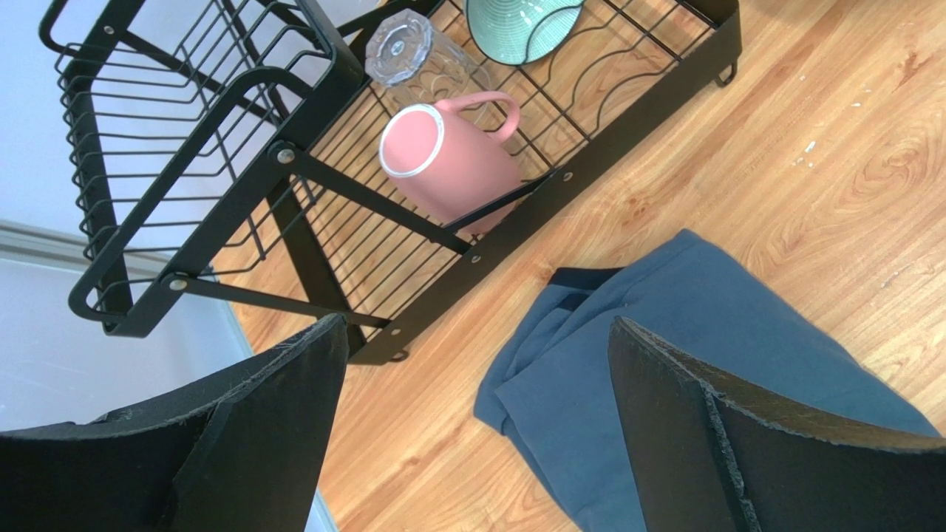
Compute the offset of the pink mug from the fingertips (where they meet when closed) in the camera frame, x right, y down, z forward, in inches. -0.8, -3.6, 7.7
